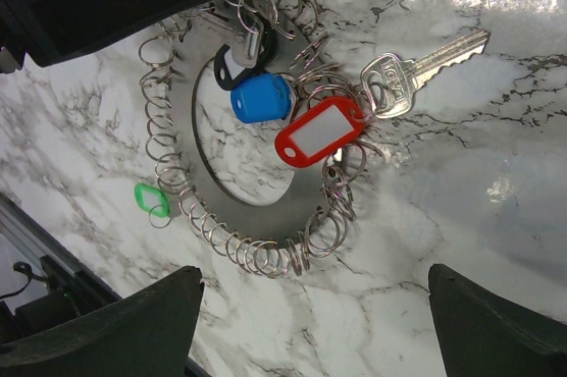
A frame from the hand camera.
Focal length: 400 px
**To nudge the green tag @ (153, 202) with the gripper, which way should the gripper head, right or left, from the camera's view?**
left

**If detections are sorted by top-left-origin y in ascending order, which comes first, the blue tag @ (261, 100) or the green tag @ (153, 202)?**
the blue tag

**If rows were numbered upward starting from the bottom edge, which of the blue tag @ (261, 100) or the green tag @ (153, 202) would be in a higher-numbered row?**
the blue tag

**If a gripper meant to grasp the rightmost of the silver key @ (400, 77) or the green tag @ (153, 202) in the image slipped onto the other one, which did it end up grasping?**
the green tag

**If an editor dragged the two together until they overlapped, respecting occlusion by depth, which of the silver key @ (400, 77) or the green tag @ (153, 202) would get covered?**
the green tag

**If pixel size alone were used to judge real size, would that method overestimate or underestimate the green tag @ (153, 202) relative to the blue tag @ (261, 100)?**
underestimate

